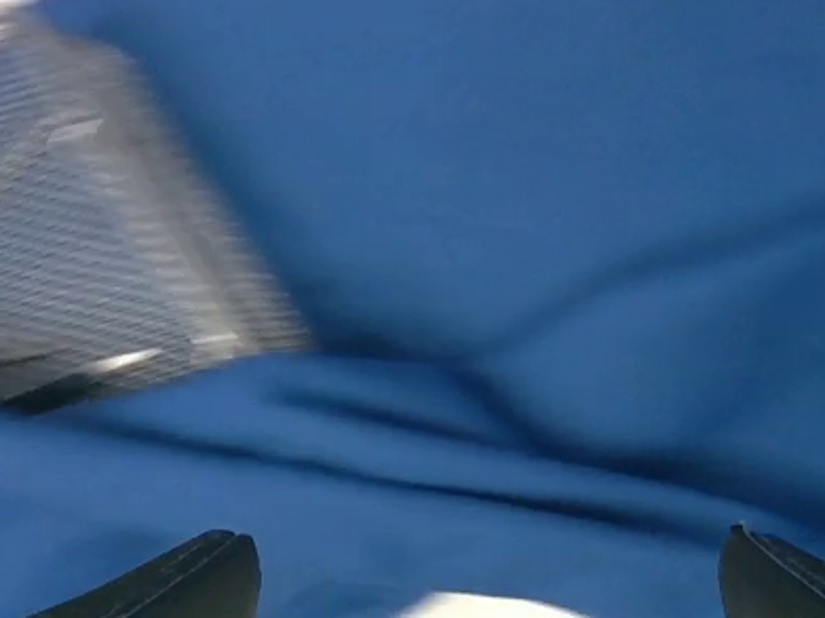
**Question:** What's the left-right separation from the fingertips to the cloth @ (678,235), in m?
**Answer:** Best guess: 0.083 m right.

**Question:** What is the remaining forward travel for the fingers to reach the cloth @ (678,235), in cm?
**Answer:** 21.0 cm more.

